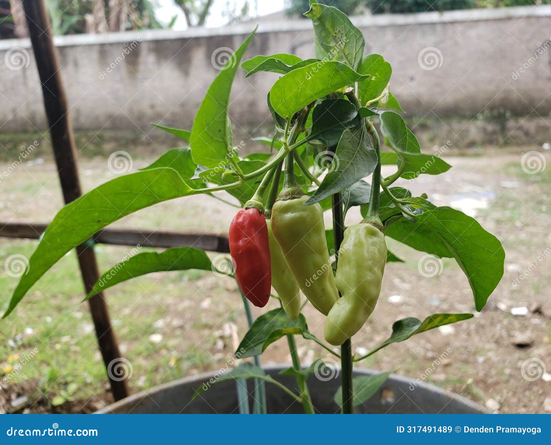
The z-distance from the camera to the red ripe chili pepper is 252 mm.
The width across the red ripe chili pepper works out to 15 mm.
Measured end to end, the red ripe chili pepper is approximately 41 mm.
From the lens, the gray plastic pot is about 425 mm away.
